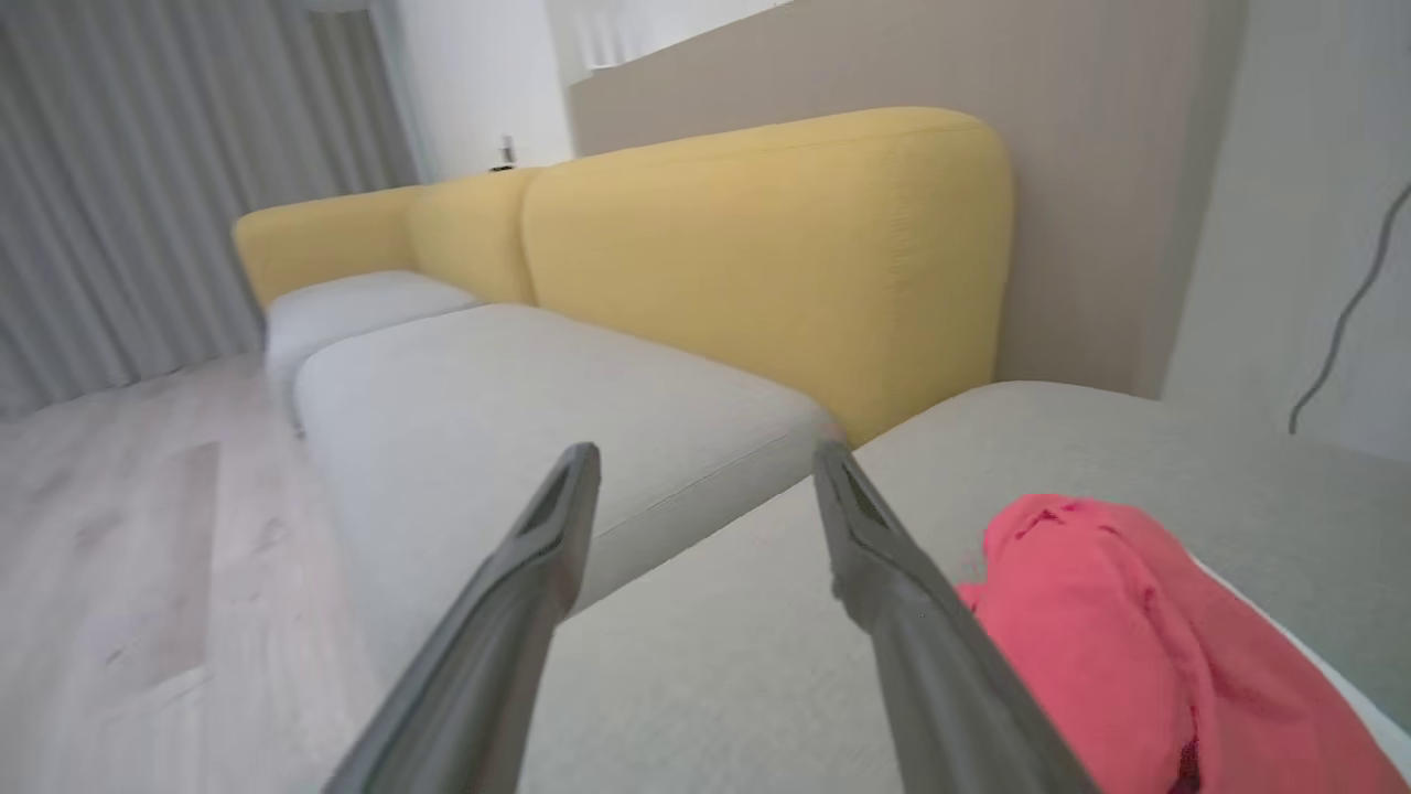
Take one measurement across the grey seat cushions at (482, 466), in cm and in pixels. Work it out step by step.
Actual span: about 54.4 cm
Edges: (337, 522), (738, 369)
Apparent span = sqrt((738 - 337)^2 + (522 - 369)^2) = 429 px
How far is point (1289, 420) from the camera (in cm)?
81.2
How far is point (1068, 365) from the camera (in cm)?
80.7
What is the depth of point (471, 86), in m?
2.056
